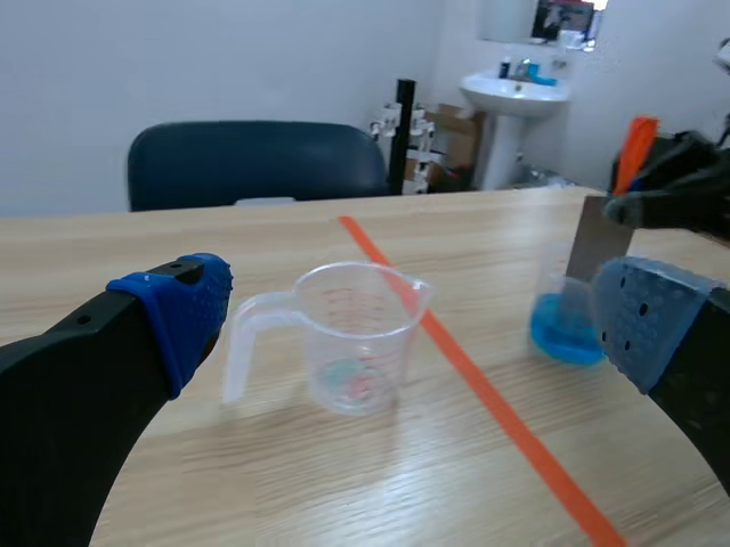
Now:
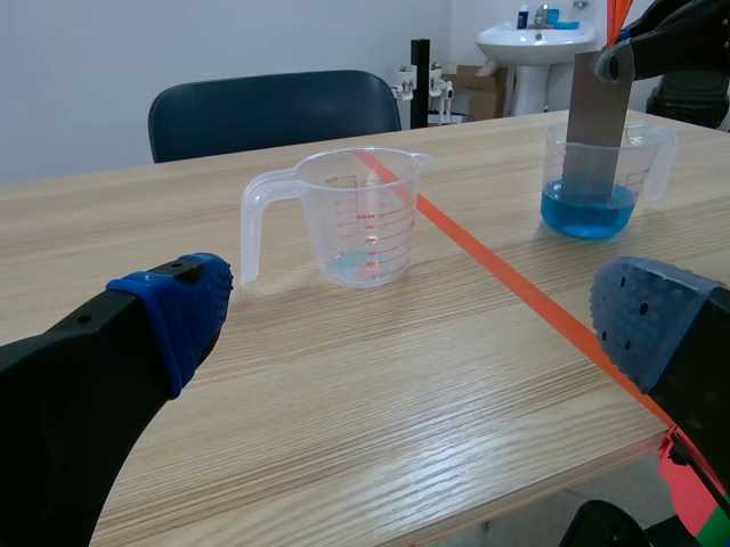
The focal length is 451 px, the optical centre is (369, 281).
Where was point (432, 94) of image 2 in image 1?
[414, 132]
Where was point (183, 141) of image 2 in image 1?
[162, 185]
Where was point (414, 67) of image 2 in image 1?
[398, 106]
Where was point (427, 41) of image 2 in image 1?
[413, 82]
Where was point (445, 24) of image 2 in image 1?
[431, 64]
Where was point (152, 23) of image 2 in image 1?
[136, 32]
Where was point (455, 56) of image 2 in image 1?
[438, 95]
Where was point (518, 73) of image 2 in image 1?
[496, 120]
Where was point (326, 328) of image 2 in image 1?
[314, 468]
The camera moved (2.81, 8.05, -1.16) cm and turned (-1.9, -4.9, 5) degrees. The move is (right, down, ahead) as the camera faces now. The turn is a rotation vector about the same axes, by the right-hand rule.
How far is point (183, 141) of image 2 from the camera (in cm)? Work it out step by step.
Match in image 1: (162, 185)
Lens distortion: small
With the camera's turn undone = (162, 185) rotated by (1.9, 4.9, -5) degrees = (198, 189)
Shift in y = 189 - 141 = 48 px
Pixels from centre = 189 - 281 = -92 px
Depth = (focal length * move down - pixels from centre * move ahead) / shift = (451 * 8.05 - (-92) * (-1.16)) / 48 = (3630.55 - 106.72) / 48 = 3523.83 / 48 = 73.4 cm
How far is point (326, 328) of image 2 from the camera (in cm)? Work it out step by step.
Match in image 1: (314, 468)
Lens distortion: small
With the camera's turn undone = (314, 468) rotated by (1.9, 4.9, -5) degrees = (369, 452)
Shift in y = 452 - 328 = 124 px
Pixels from centre = 452 - 281 = 171 px
Depth = (focal length * move down - pixels from centre * move ahead) / shift = (451 * 8.05 - 171 * (-1.16)) / 124 = (3630.55 - (-198.36)) / 124 = 3828.91 / 124 = 30.9 cm
